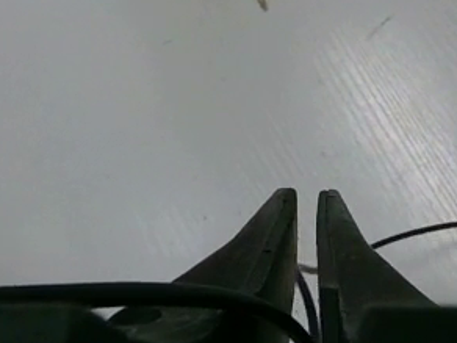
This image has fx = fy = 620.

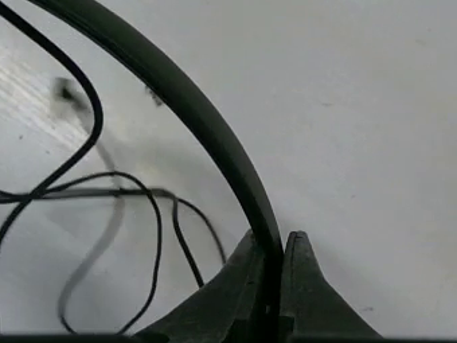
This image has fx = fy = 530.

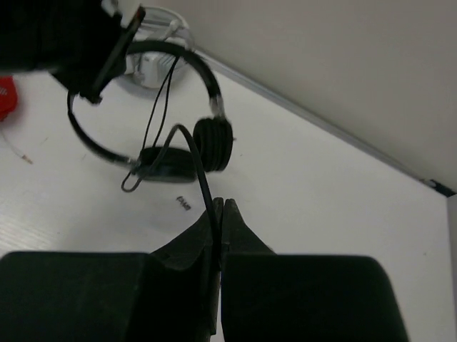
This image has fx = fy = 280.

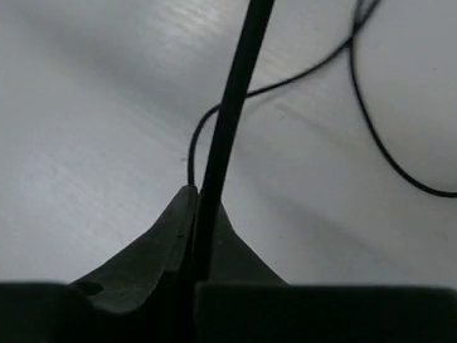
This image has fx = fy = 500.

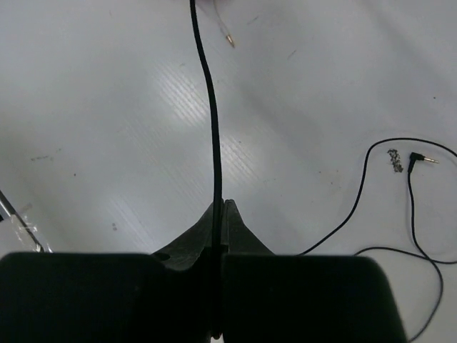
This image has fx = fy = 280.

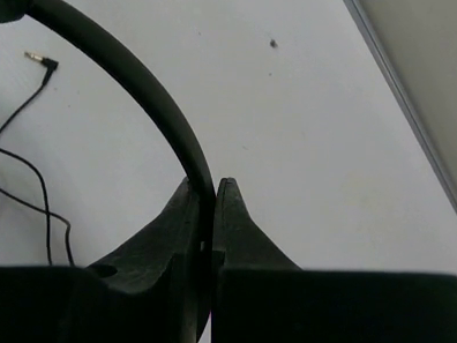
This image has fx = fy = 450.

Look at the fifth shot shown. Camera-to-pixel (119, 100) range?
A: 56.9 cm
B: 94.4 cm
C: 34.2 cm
C

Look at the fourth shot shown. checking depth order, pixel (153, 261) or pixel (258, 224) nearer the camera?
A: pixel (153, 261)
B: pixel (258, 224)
A

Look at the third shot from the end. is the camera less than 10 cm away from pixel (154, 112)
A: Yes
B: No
B

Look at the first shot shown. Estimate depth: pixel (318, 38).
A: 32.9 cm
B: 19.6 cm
A

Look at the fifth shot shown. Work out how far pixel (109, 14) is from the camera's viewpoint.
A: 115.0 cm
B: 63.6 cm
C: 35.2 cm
C

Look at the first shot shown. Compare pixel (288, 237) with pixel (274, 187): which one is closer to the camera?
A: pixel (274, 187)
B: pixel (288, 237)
B

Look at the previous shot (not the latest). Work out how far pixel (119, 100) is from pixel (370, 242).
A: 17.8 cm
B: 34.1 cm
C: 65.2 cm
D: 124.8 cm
B

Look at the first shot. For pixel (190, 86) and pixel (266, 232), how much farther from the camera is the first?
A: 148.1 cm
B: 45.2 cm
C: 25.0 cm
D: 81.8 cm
C

